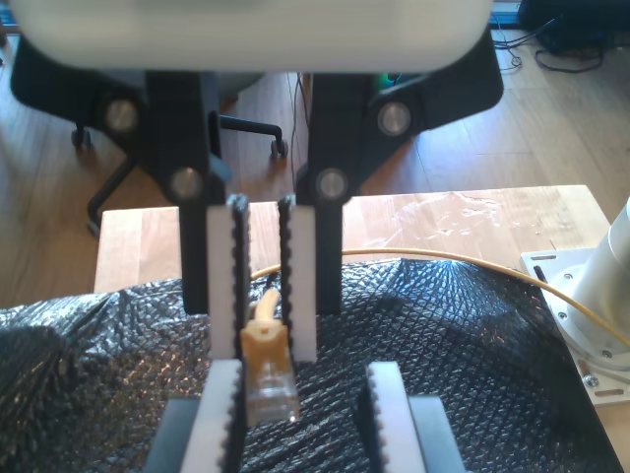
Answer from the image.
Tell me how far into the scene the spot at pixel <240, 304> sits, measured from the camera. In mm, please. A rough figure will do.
139 millimetres
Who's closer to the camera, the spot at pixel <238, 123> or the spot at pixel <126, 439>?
the spot at pixel <126, 439>
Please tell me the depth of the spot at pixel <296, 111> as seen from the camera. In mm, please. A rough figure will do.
1974 millimetres
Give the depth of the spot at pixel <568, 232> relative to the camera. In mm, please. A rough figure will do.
723 millimetres
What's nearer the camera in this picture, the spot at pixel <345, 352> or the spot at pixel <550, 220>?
the spot at pixel <345, 352>
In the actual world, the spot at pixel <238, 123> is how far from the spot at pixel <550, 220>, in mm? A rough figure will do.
1146 millimetres
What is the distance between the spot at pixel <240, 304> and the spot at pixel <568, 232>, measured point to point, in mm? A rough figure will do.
666 millimetres
